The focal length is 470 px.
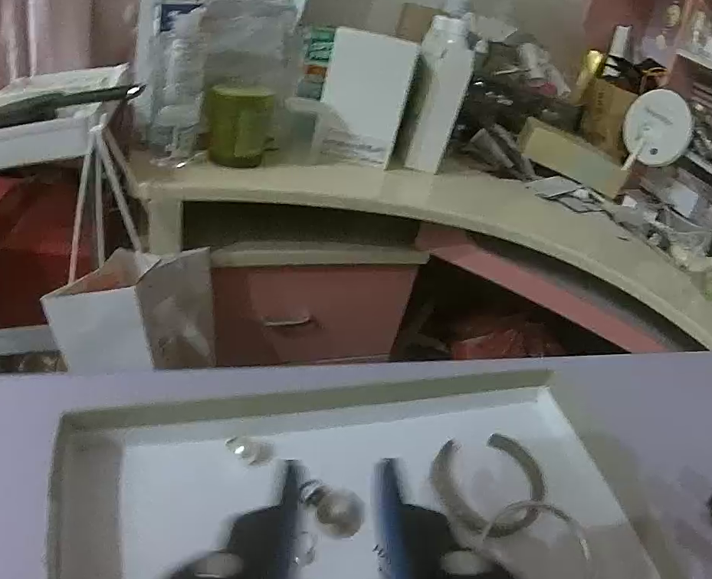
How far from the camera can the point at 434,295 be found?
98.0 cm

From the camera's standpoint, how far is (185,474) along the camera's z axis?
0.674 feet

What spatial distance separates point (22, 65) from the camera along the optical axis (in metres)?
0.595

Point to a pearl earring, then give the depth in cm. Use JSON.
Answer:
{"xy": [339, 512], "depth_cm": 20.7}

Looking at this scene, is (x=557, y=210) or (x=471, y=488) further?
(x=557, y=210)

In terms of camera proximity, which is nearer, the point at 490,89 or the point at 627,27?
the point at 490,89

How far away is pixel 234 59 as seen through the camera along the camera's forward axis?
51.5cm

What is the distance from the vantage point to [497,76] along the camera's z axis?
824mm

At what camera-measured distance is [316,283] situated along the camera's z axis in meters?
0.647

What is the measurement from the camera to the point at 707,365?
0.417 meters

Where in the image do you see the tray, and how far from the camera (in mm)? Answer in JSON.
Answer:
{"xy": [542, 389], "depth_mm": 297}

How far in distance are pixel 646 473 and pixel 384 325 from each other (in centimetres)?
50.5

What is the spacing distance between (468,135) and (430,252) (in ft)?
0.944

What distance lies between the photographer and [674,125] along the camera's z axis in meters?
0.716

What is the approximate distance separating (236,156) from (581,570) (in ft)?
1.734

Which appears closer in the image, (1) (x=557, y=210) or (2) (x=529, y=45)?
(1) (x=557, y=210)

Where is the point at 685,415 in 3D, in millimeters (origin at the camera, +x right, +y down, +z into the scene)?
(295, 99, 333)

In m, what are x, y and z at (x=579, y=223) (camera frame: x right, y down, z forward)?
(0.359, -0.116, 0.698)

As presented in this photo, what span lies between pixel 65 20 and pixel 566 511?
0.889 meters
